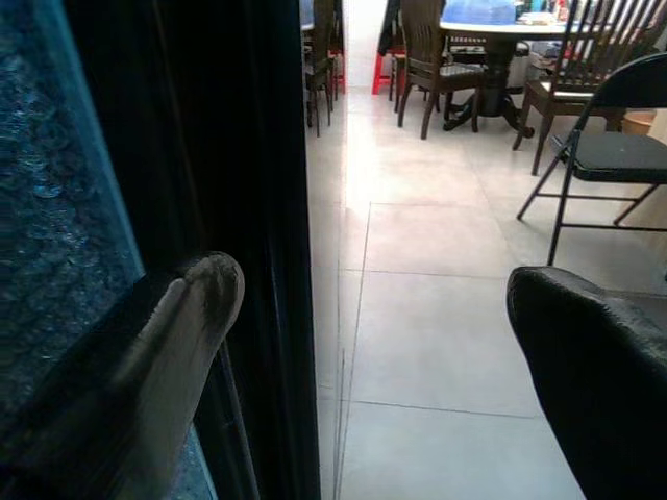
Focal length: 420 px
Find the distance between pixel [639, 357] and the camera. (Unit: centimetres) 6.2 centimetres
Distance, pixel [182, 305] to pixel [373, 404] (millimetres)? 1007 millimetres
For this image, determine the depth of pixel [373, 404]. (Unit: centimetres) 100.4 centimetres
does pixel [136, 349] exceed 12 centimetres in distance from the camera Nope
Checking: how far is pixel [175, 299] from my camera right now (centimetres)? 7.3 centimetres
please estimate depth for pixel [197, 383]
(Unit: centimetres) 7.9 centimetres
